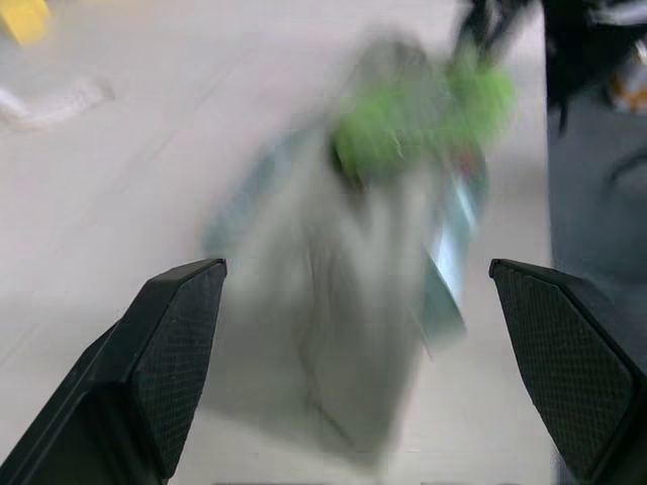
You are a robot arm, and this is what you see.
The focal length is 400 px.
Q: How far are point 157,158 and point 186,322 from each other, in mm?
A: 359 mm
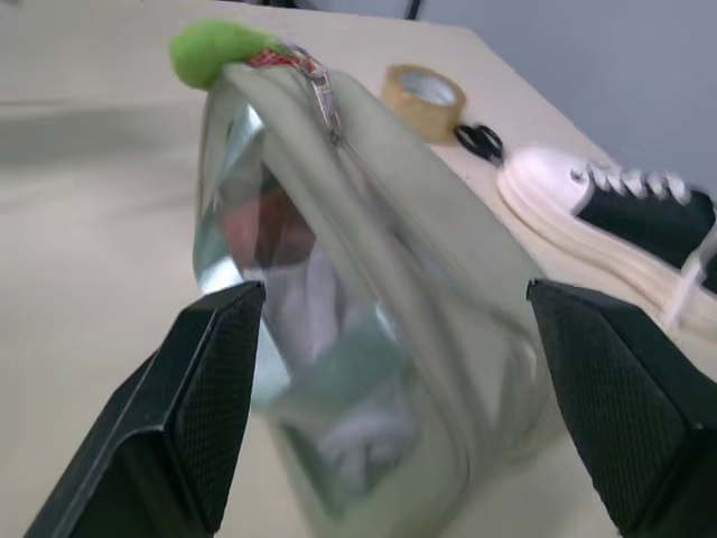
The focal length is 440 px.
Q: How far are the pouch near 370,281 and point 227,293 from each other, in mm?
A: 70 mm
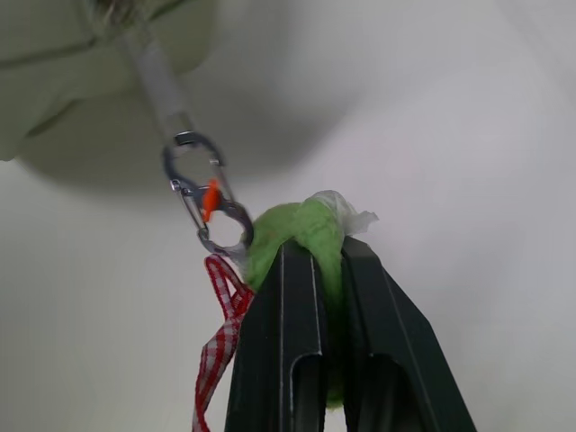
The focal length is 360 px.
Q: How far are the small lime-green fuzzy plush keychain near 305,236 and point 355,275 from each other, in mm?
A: 15 mm
